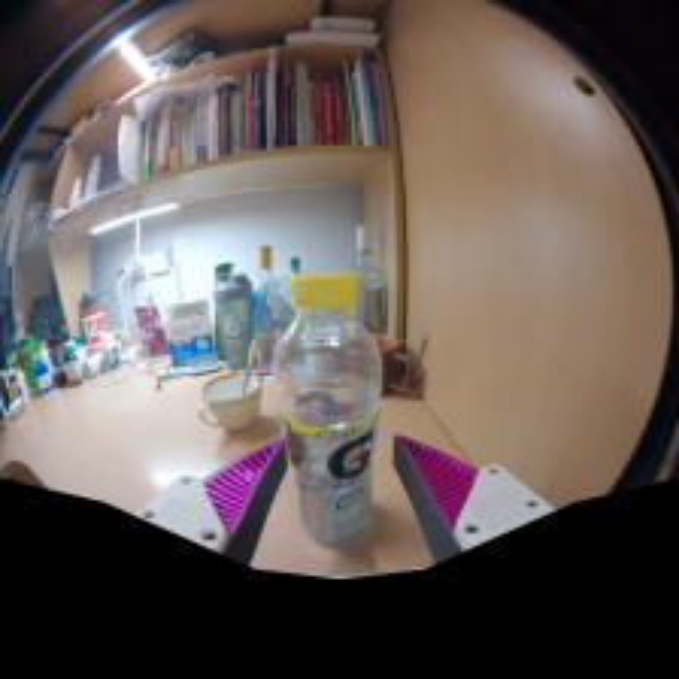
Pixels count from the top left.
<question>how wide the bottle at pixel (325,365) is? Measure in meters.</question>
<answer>0.06 m</answer>
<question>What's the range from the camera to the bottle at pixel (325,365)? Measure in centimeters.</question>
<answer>15 cm</answer>
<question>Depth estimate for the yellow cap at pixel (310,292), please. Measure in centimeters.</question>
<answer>15 cm</answer>
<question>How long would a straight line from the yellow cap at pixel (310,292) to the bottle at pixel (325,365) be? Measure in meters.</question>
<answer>0.04 m</answer>
